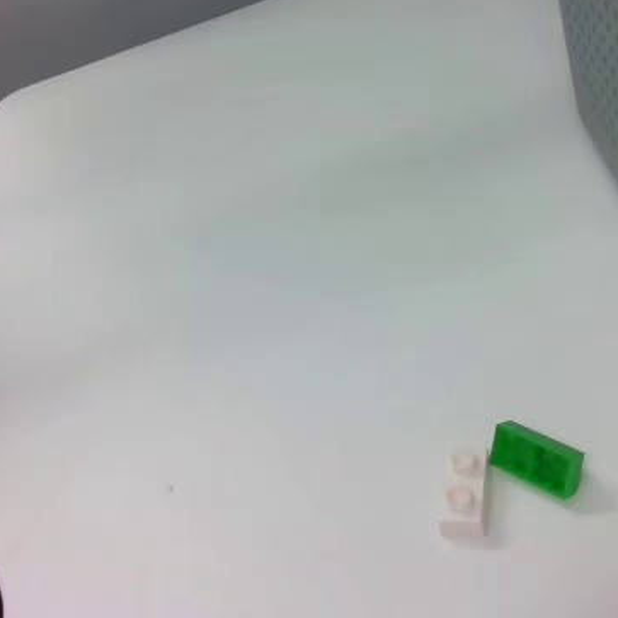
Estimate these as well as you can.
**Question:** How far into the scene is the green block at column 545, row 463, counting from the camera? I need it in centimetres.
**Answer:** The green block at column 545, row 463 sits about 36.6 cm away.

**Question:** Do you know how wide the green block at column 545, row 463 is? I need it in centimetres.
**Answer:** I'd say 1.7 cm.

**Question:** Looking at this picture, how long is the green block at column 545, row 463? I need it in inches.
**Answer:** I make the green block at column 545, row 463 about 1.3 in.

